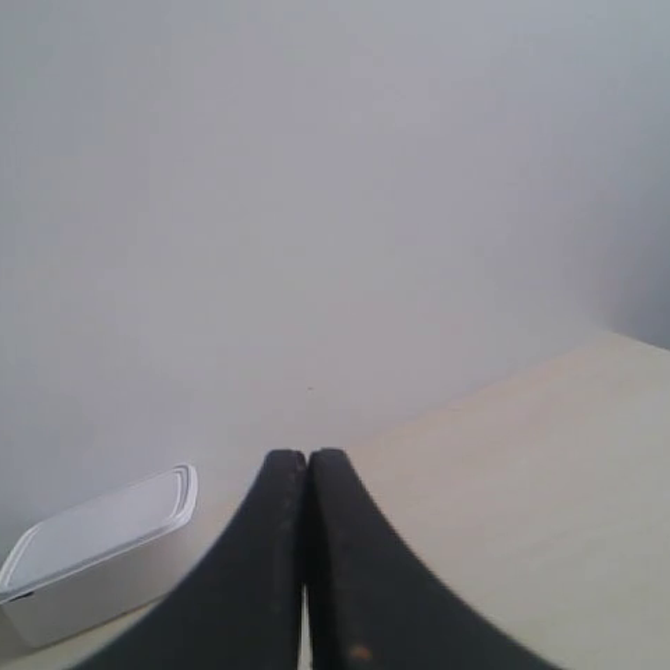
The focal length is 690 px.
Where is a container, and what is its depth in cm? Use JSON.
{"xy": [115, 552], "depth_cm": 57.9}
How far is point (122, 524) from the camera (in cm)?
60.9
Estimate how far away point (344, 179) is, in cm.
61.7
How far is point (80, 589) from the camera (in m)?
0.580
